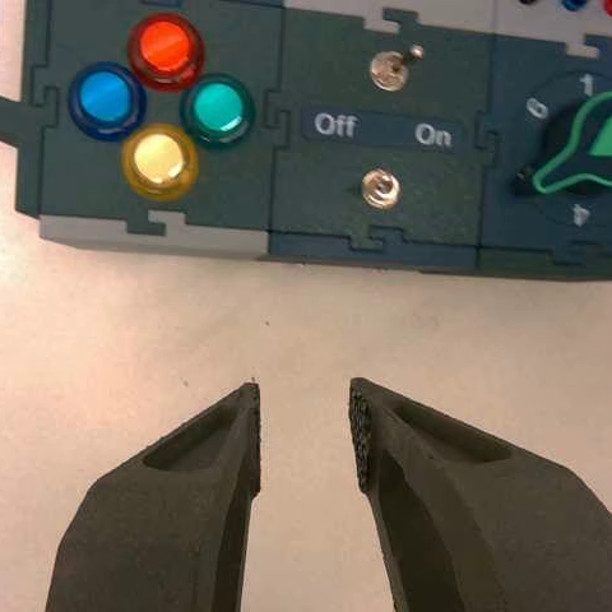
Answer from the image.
Q1. Someone sharing the camera's viewpoint is told to glance toward the green pointer. With 12 o'clock straight ahead, should they glance nearer 9 o'clock or 3 o'clock? Format: JSON
A1. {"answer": "3 o'clock"}

Q2. If this image were displayed mirrored, would the red button at (165, 50) show up on the left or right half? Format: JSON
A2. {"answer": "right"}

Q3. In which direction, left or right, would the green pointer travel across the frame if it were brought toward the middle? Format: JSON
A3. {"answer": "left"}

Q4. If the photo were rotated 180 degrees, would the teal-green button at (217, 109) be to the left or right of the blue button at (109, 98)? Format: JSON
A4. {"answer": "left"}

